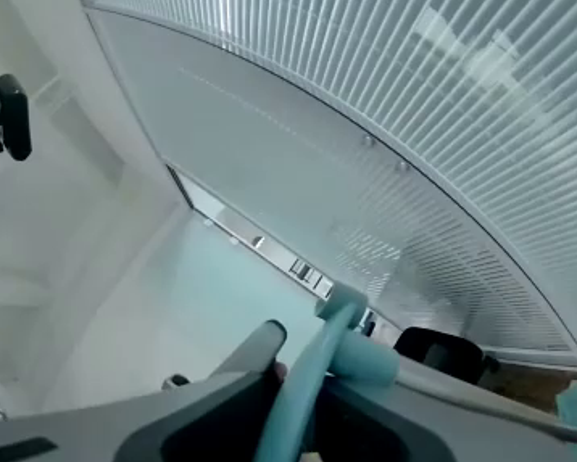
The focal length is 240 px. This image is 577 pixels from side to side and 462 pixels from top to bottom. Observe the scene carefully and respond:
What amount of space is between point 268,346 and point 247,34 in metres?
0.648

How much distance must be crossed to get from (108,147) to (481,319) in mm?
3468

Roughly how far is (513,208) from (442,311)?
705mm

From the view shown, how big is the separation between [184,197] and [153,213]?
1.573 ft

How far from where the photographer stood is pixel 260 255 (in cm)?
236.4

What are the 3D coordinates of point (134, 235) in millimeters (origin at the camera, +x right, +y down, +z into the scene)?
(-1599, 22, 2313)

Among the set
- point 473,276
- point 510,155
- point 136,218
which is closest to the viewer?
point 510,155

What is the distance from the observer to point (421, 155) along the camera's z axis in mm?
488

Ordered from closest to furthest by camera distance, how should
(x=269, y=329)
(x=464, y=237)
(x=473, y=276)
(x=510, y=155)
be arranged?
(x=269, y=329)
(x=510, y=155)
(x=464, y=237)
(x=473, y=276)

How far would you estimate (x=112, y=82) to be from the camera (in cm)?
105.5

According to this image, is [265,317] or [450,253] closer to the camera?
[450,253]

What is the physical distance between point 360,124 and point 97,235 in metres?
2.846

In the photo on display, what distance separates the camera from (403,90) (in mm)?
407

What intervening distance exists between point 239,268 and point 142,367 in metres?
1.333

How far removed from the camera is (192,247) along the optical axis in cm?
232.8

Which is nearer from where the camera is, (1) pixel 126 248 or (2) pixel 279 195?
(2) pixel 279 195

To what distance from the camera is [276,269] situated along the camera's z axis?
233.5cm

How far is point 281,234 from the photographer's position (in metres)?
1.453

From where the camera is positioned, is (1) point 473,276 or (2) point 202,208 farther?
(2) point 202,208

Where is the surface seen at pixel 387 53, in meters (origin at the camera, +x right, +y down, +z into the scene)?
(0.170, -0.318, 0.368)

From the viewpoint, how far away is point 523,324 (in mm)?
614

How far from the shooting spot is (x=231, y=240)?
2.394m

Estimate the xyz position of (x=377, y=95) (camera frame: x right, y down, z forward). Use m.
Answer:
(0.177, -0.278, 0.450)
